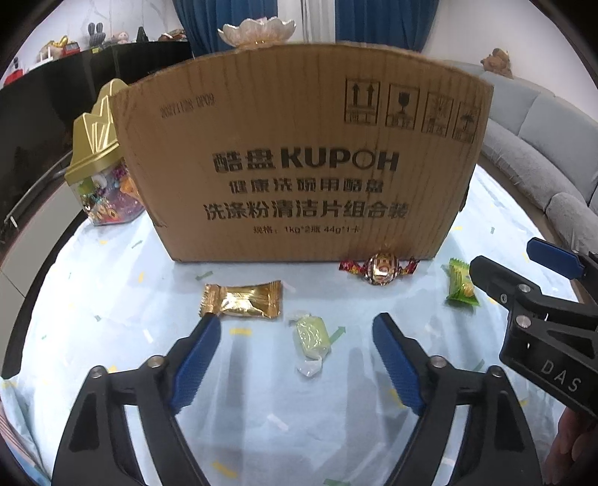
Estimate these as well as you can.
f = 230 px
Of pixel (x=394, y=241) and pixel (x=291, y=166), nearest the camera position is pixel (x=291, y=166).
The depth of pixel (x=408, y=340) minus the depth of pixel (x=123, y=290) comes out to -85 mm.
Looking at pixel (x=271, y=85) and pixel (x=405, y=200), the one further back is pixel (x=405, y=200).
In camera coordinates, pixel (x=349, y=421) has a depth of 102 mm.
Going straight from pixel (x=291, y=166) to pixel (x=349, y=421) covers 147 mm.
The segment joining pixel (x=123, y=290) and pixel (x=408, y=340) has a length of 225 mm.
